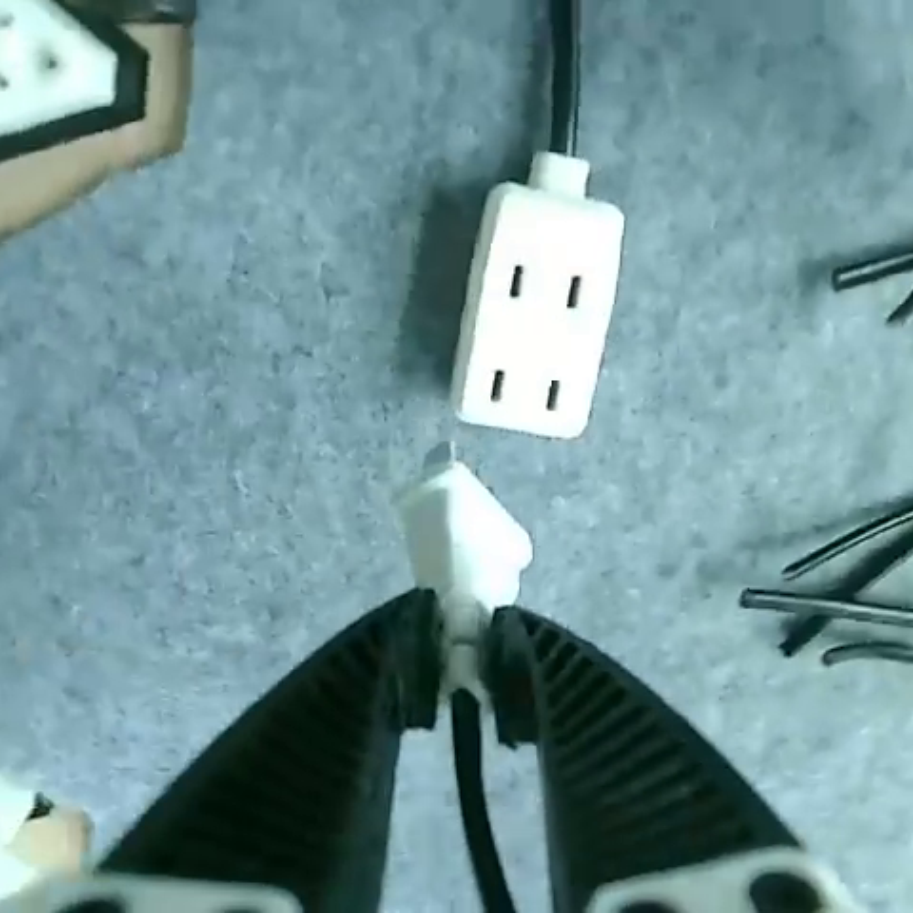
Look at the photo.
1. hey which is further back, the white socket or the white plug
The white socket
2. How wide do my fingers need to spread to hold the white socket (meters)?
Around 0.030 m
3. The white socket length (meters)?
Around 0.056 m
